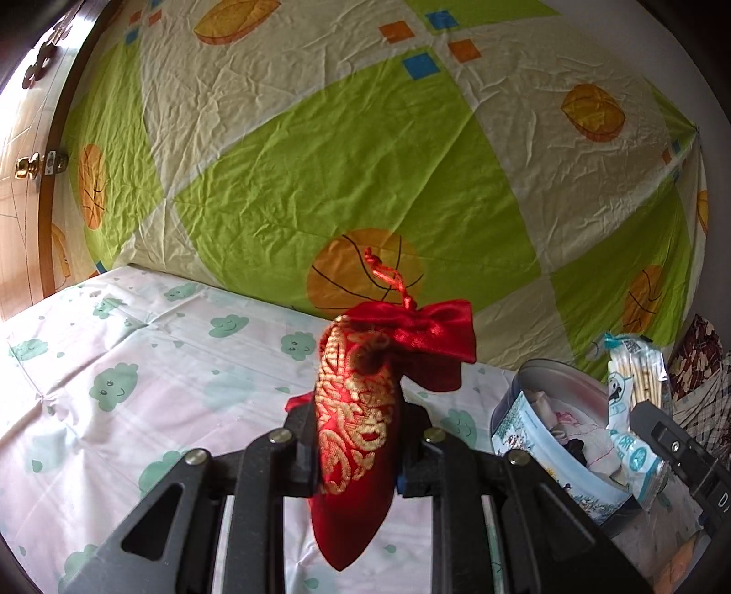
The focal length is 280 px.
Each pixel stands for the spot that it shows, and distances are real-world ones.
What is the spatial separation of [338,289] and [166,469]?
29.2cm

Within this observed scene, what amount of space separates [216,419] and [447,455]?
0.643ft

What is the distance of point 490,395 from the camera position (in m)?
0.34

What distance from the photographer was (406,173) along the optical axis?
0.29m

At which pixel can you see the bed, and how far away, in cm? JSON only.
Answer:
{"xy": [137, 366], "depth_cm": 20.8}

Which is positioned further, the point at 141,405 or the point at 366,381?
the point at 141,405

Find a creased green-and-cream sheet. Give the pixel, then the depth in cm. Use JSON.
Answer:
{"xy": [347, 151], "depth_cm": 28.9}

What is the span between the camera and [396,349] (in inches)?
3.95

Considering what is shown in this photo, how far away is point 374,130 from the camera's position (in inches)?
10.91

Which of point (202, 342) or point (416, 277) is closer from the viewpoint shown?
point (202, 342)

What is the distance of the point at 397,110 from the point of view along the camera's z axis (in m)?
0.27

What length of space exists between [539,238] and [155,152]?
0.57 m

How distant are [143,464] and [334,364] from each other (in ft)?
0.57

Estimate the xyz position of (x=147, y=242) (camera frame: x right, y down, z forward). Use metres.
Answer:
(-0.347, -0.116, 0.356)

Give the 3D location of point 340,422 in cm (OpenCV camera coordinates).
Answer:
(-0.5, 3.1, 7.4)

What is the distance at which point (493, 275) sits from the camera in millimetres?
345

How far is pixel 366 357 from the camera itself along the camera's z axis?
8.7 centimetres

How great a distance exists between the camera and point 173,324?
292 mm

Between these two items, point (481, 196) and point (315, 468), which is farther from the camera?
point (481, 196)
